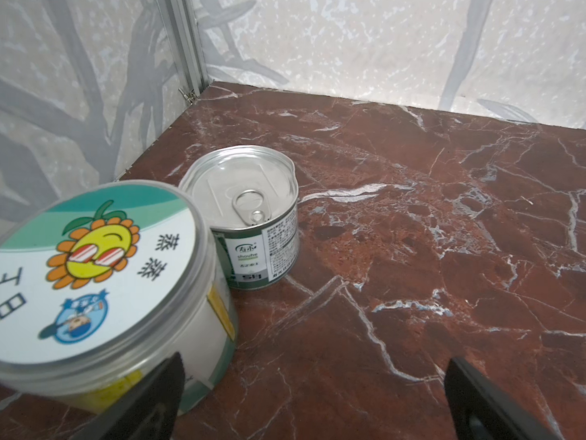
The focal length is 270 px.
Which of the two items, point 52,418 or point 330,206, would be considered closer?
point 52,418

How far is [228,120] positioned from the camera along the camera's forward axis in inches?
13.63

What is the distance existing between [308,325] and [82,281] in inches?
4.84

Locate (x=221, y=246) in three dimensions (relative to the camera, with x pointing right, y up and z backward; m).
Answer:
(-0.041, -0.014, -0.163)

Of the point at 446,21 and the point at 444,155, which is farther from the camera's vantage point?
the point at 446,21

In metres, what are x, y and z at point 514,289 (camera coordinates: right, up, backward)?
(0.166, -0.049, -0.190)

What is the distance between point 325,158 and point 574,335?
241mm

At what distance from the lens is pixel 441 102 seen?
0.390 metres

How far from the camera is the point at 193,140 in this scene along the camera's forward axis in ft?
1.047

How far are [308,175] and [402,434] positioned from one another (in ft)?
0.675

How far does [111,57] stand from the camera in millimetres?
323

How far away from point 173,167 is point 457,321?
0.284 meters

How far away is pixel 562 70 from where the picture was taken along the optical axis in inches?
12.95

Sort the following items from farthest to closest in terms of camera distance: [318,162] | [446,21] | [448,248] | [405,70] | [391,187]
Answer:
1. [405,70]
2. [446,21]
3. [318,162]
4. [391,187]
5. [448,248]

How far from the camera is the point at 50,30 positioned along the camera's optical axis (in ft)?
0.858

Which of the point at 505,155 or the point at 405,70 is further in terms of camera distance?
the point at 405,70

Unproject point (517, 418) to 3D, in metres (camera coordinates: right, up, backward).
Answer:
(0.055, -0.045, -0.062)

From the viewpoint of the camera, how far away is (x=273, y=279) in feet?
0.643

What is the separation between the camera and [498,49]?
33.3 centimetres

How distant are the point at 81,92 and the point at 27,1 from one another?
0.073 m

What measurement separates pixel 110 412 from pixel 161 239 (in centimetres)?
5.7

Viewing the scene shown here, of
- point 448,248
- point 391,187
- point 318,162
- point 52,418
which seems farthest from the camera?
point 318,162

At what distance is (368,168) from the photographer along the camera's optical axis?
0.283m
